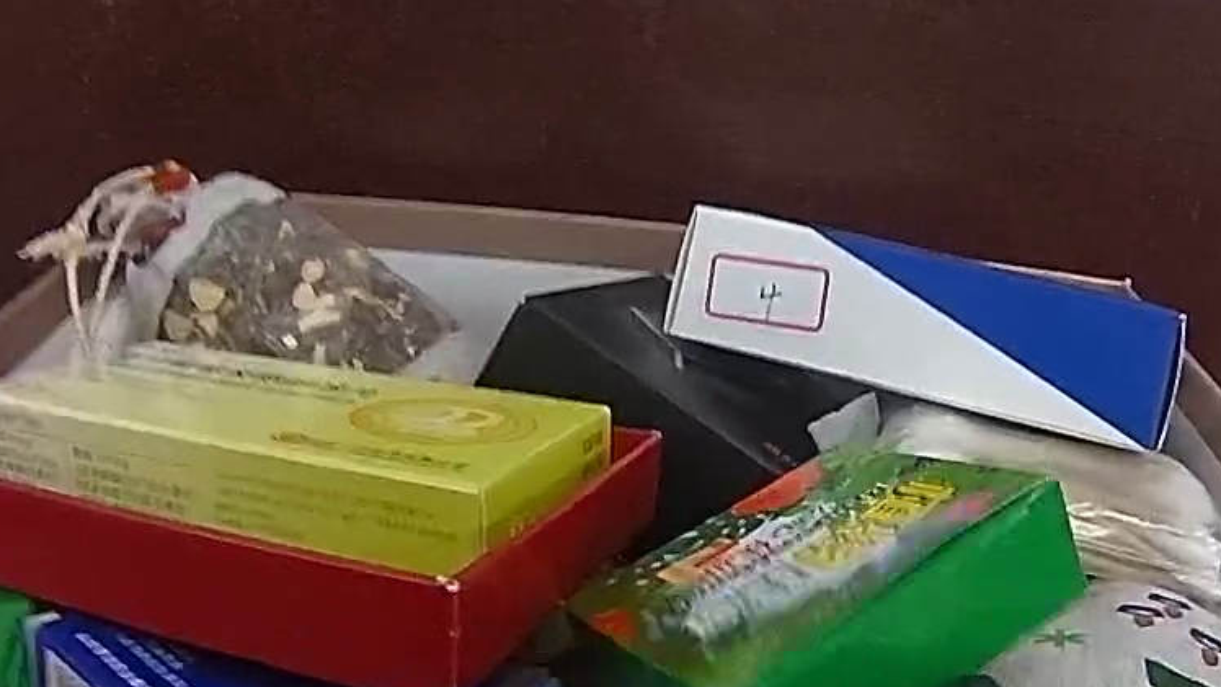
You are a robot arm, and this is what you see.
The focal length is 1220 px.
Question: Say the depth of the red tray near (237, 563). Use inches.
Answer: 6.1

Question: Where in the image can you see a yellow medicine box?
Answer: (286, 449)

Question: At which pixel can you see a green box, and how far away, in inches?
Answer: (841, 604), 5.9 inches

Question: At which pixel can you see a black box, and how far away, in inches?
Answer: (596, 359), 10.0 inches

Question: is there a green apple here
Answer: No

